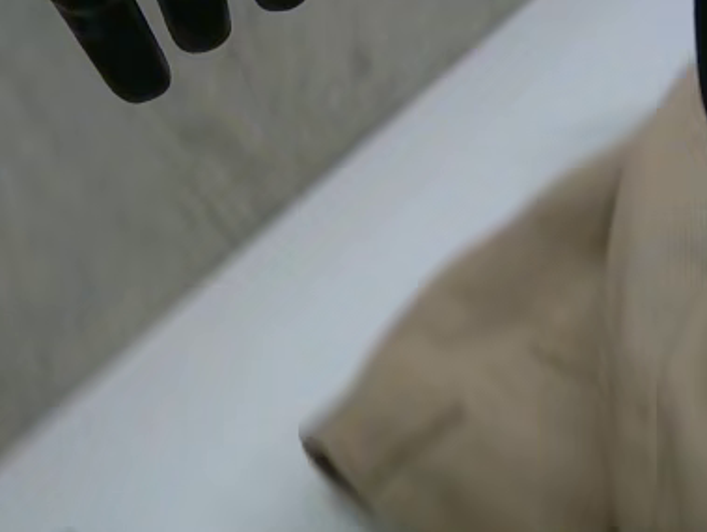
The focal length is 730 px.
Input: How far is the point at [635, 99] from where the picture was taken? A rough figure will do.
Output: roughly 507 mm
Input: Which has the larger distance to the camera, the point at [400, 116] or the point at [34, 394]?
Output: the point at [400, 116]
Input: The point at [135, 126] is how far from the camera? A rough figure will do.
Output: roughly 643 mm
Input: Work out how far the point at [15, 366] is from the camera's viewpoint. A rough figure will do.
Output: roughly 616 mm
